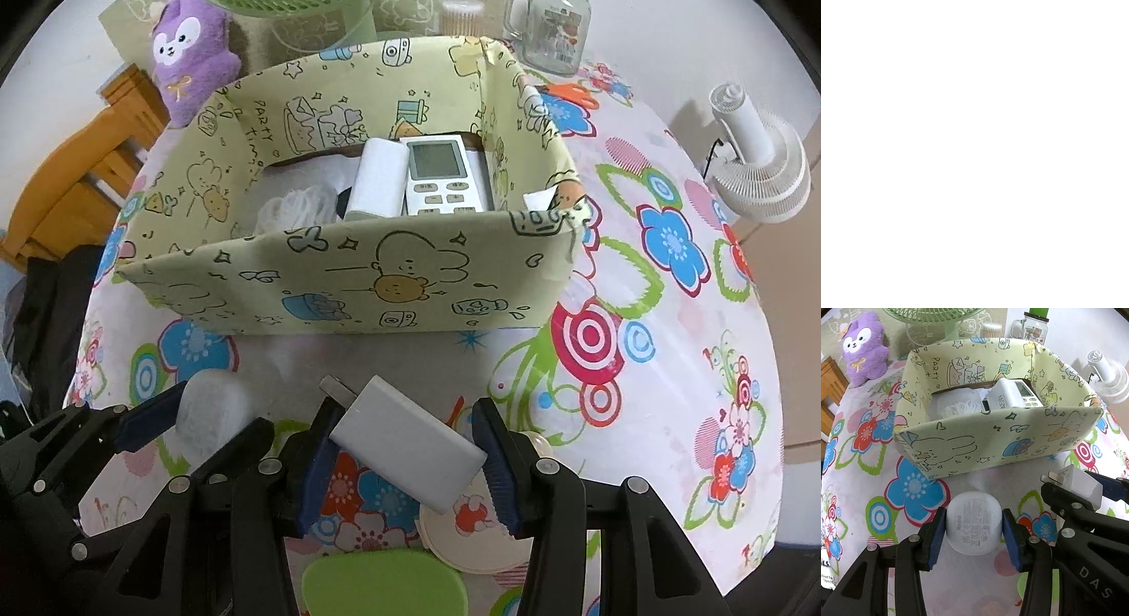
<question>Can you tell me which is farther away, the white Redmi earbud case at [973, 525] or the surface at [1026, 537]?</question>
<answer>white Redmi earbud case at [973, 525]</answer>
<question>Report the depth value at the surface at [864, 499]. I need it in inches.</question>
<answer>6</answer>
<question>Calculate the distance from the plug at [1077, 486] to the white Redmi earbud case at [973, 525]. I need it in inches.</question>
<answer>3</answer>
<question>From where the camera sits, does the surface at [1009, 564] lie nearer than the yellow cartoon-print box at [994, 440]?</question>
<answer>Nope.</answer>
